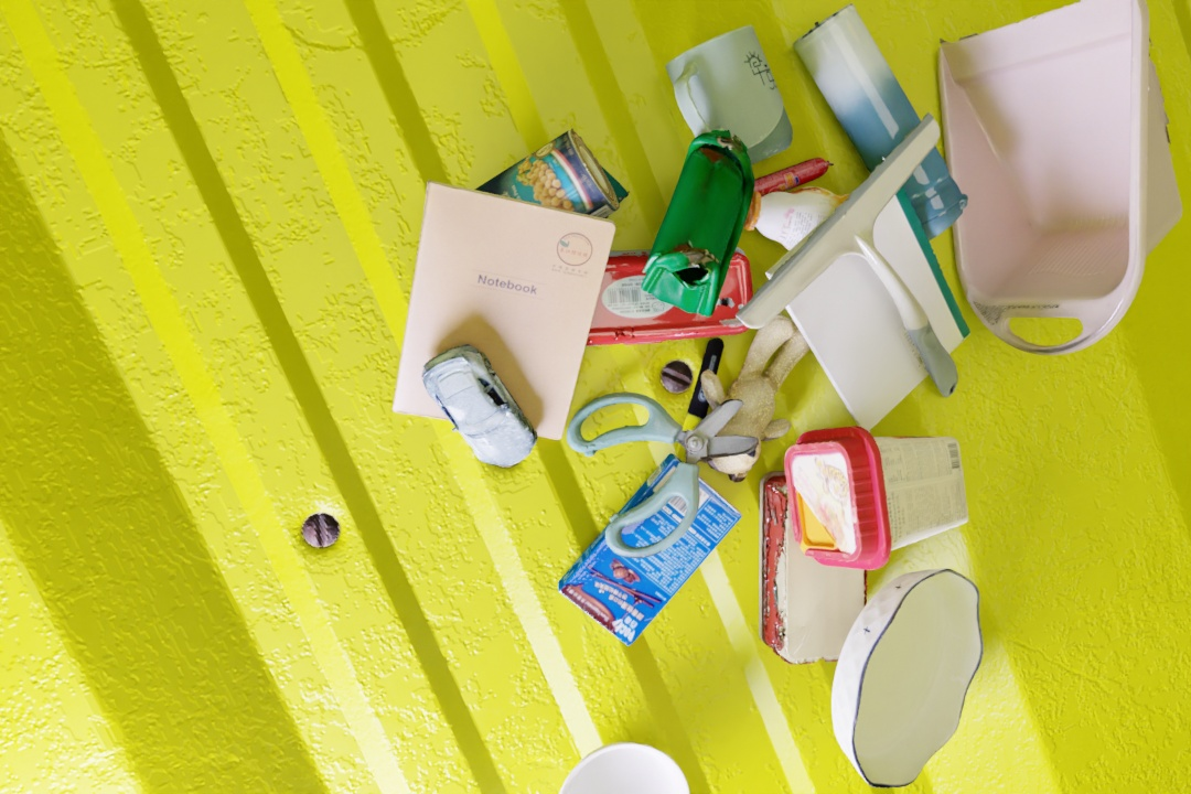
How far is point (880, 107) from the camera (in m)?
0.888
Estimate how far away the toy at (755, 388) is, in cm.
90.9
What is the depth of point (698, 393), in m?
0.914
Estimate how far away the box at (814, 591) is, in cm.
92.5
